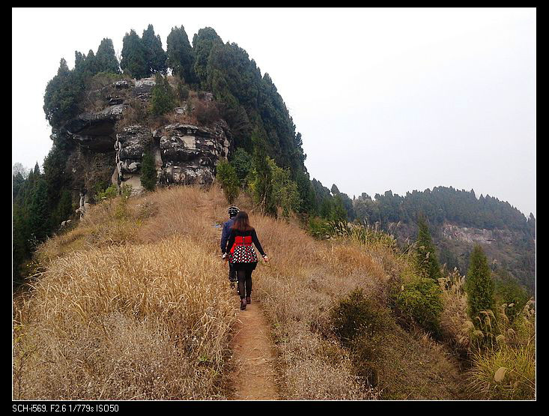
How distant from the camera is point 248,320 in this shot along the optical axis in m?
4.16

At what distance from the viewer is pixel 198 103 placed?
19156 millimetres

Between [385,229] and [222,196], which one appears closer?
[385,229]

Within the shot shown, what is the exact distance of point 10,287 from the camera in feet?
7.48

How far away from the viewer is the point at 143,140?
58.2 feet

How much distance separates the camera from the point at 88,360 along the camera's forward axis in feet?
8.00

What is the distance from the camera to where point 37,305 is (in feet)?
11.0

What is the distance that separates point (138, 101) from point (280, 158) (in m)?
11.4

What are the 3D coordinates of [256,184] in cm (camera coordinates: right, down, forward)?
(-67, -90, 1137)

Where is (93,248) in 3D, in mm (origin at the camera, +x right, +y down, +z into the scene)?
(-3155, 704, 5273)

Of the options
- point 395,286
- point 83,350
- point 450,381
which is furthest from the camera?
point 395,286

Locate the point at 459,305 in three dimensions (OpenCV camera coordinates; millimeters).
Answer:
(3943, 2075, 6457)

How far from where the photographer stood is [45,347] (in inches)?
101

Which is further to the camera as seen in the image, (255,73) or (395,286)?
(255,73)

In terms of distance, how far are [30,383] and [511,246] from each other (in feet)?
232

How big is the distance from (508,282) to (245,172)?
14.2 metres

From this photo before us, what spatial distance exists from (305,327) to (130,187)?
1352cm

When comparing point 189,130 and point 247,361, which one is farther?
point 189,130

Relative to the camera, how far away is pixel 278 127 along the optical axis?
27.8 m

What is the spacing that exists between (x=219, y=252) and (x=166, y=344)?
4114mm

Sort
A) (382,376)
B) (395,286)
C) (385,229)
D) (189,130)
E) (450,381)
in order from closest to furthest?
1. (382,376)
2. (450,381)
3. (395,286)
4. (385,229)
5. (189,130)

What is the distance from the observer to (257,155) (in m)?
11.8

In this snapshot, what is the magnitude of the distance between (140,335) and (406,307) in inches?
190
